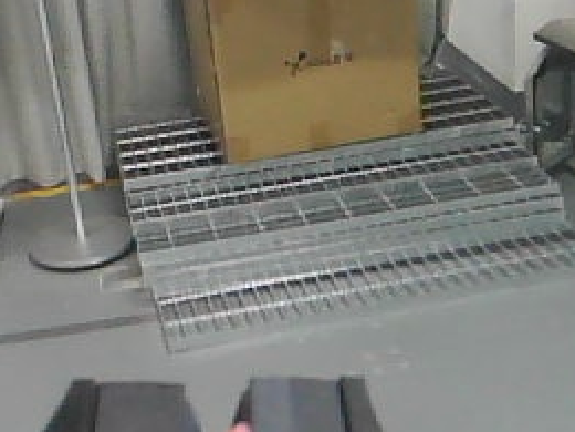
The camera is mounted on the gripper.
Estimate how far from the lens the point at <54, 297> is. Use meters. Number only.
2.437
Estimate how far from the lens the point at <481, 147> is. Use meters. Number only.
2.603
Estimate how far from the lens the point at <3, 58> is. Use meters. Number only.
2.856
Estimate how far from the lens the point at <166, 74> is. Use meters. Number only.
3.050
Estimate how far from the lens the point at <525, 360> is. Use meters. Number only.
2.075
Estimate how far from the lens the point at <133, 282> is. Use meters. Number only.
2.470
